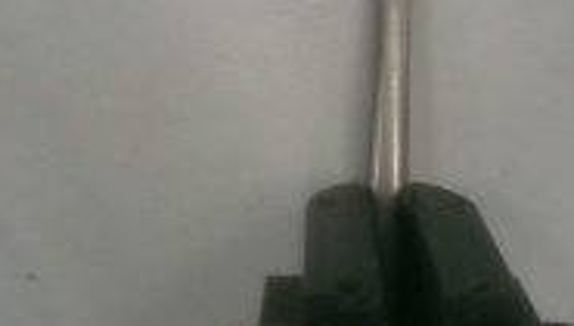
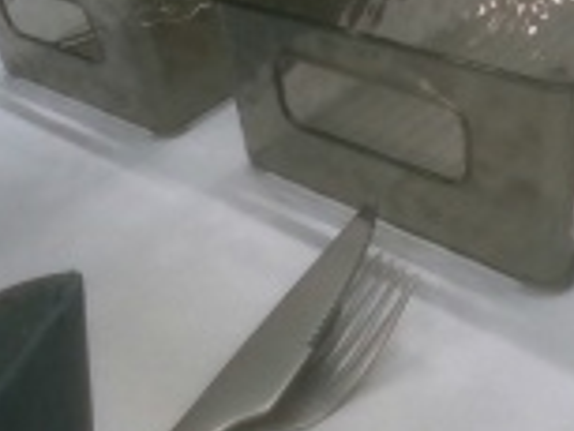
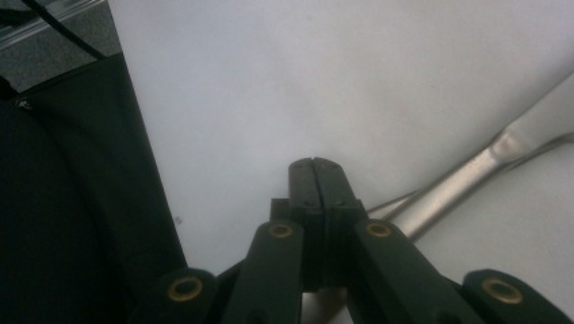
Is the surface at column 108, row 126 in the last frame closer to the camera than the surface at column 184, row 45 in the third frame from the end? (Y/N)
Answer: N.
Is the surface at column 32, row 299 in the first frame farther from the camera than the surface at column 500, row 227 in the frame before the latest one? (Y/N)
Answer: N.
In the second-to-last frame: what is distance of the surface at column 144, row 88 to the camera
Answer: 14.7 inches.
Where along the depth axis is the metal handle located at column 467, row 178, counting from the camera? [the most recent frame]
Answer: 3.8 inches.
